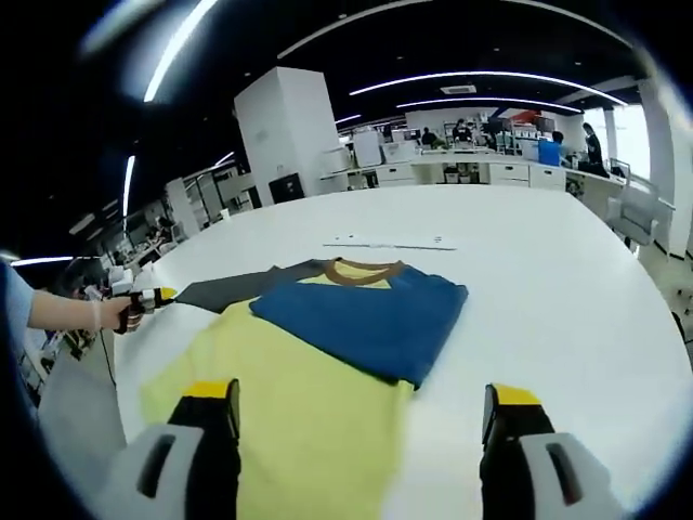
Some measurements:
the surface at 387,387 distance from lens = 18 cm.
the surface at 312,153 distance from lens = 251 cm.
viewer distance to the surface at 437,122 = 472 cm.
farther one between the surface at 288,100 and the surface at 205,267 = The surface at 288,100.
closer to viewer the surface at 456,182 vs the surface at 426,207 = The surface at 426,207.
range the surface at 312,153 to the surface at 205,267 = 243 cm.
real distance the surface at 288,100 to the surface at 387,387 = 304 cm.
